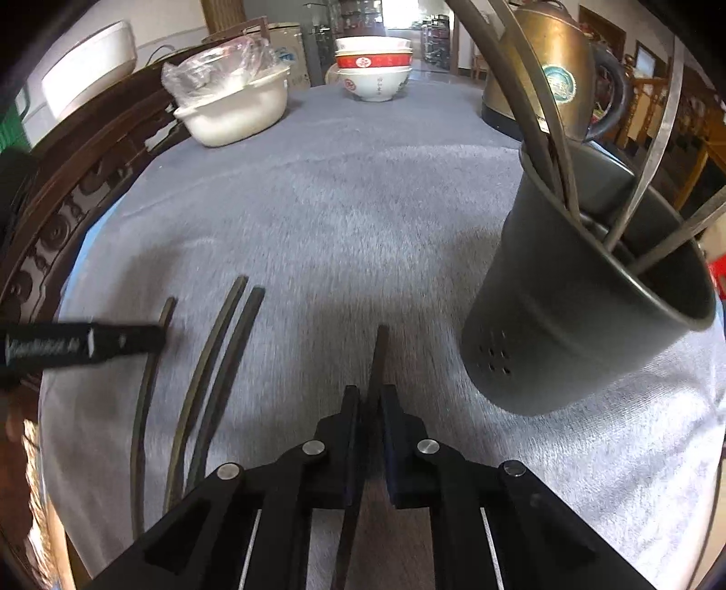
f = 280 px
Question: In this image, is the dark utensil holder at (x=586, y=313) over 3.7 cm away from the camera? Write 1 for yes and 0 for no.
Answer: 1

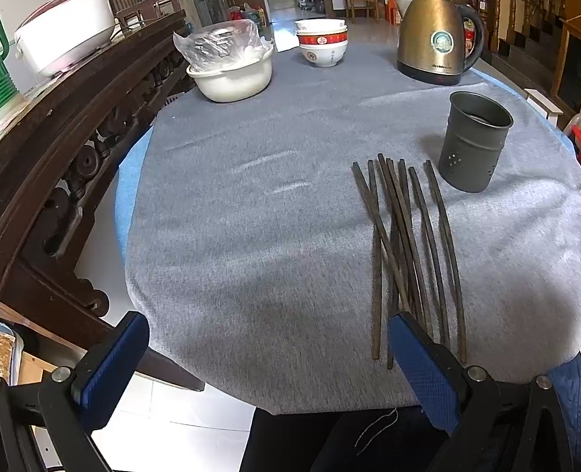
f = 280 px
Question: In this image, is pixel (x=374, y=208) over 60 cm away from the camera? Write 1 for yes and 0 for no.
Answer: 0

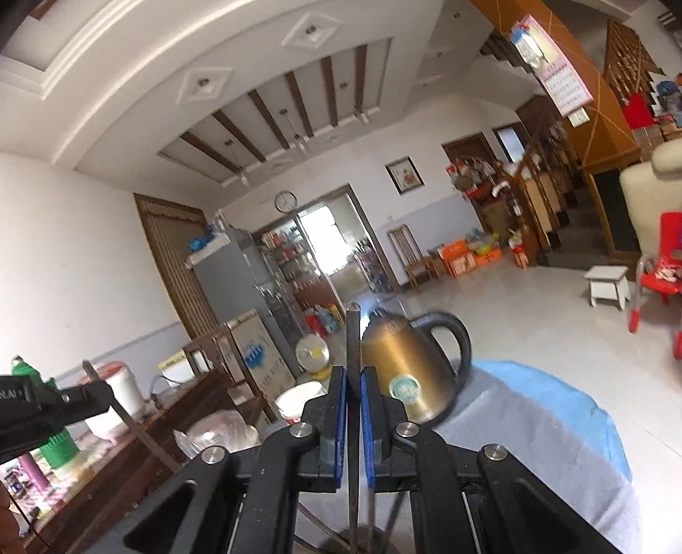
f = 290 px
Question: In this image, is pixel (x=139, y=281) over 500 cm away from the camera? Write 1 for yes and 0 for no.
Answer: 0

